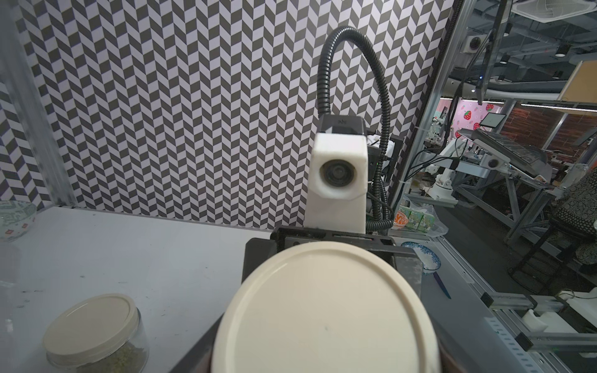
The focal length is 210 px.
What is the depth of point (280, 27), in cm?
49.8
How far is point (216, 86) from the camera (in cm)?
53.9
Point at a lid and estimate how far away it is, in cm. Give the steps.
Pixel: (324, 311)
Endpoints: (228, 307), (423, 307)
Size in the image = 423 − 228 = 195 px
Actual size ≈ 6.9 cm
Depth = focal length × actual size ÷ size in the image = 210 × 6.9 ÷ 195 = 7.4 cm
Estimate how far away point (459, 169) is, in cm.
63.4
